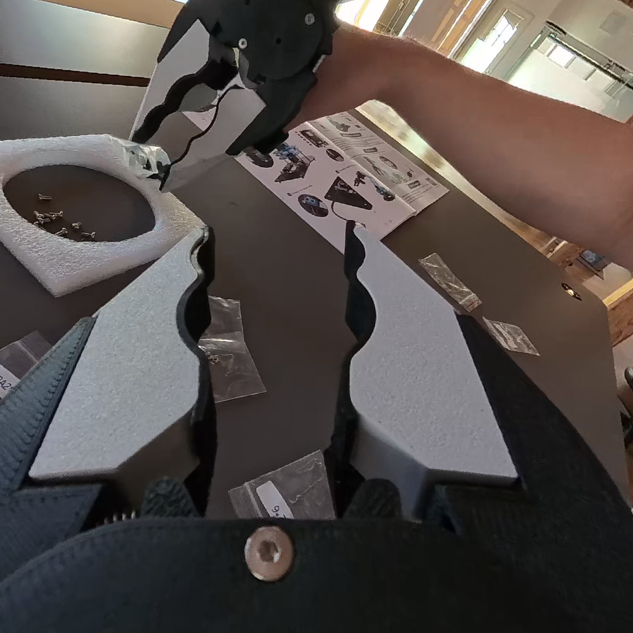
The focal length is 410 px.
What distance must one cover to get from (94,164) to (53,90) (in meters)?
0.111

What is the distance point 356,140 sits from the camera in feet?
2.112

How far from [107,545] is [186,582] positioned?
11 millimetres

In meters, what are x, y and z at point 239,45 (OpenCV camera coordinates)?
(-0.047, -0.165, 0.227)

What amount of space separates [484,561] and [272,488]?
16.7 centimetres

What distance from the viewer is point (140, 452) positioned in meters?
0.066

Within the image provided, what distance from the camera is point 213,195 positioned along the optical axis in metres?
0.343

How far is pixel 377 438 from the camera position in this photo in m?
0.072

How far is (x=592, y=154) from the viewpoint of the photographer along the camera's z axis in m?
0.299

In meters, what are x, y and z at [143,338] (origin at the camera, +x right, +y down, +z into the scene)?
(-0.037, 0.004, 0.086)

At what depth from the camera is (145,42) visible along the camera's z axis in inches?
18.93

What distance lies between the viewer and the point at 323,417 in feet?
0.830

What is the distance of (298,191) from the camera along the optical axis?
0.422 metres

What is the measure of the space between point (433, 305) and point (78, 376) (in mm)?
77

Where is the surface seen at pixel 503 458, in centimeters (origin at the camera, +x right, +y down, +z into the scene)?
(2.8, 2.1, 7.0)

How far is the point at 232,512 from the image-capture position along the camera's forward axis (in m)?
0.192
